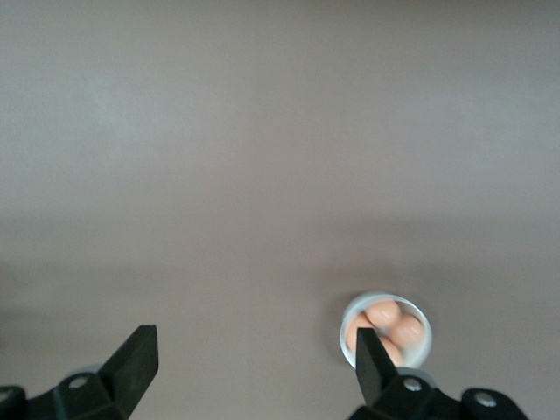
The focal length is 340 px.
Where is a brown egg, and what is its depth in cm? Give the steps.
Pixel: (407, 332)
Edge pixels: (396, 344), (419, 321)
Size in pixels = √((419 − 396)² + (344 − 321)²) = 33 px
Physical size ≈ 4.3 cm
Depth = focal length × physical size ÷ size in pixels = 340 × 4.3 ÷ 33 = 44.3 cm
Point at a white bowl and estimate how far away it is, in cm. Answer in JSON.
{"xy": [415, 354], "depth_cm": 46.1}
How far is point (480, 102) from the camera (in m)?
0.45
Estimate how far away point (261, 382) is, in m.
0.51
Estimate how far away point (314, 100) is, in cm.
44.9
